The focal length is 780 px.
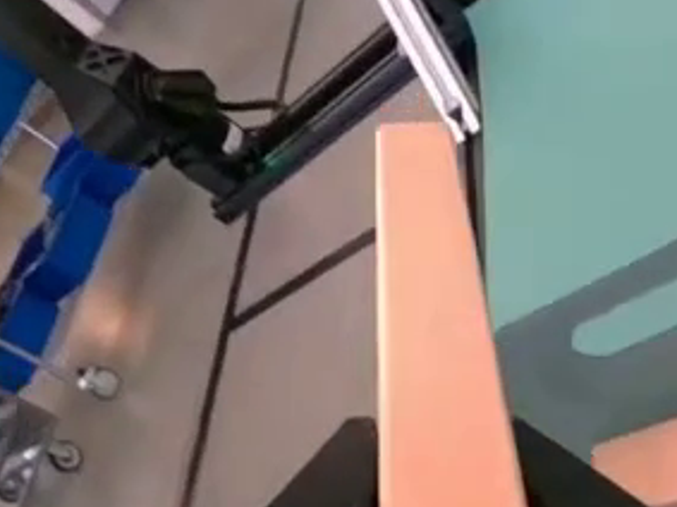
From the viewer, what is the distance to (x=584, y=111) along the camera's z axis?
0.407 m

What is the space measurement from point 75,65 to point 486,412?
562mm

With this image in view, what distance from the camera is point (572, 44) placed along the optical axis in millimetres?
449

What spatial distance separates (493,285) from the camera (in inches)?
15.04

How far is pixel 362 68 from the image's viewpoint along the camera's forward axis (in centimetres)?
61.8

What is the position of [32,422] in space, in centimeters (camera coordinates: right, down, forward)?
(-131.4, 72.6, 328.0)

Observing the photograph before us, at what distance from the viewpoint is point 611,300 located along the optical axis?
23.0 centimetres

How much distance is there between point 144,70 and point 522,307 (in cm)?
38.2

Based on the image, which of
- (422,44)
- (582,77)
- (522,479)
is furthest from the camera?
(422,44)

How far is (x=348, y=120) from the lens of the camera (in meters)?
0.624

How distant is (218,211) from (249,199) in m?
0.031

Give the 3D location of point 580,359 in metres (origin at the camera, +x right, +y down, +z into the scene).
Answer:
(0.078, 0.035, 0.247)

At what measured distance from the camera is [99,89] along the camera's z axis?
1.951 feet

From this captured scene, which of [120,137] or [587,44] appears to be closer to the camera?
[587,44]

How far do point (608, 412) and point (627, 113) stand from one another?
0.180 meters

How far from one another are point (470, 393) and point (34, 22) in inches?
22.20

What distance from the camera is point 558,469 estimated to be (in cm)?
8.4

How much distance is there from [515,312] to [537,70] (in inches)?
6.75

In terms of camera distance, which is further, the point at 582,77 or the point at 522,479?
the point at 582,77

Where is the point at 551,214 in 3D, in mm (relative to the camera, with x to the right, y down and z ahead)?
(104, -19, 381)

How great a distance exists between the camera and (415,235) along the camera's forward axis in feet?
0.371

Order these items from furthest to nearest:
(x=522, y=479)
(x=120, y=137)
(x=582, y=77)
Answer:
(x=120, y=137)
(x=582, y=77)
(x=522, y=479)

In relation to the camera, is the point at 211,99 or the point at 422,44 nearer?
the point at 422,44
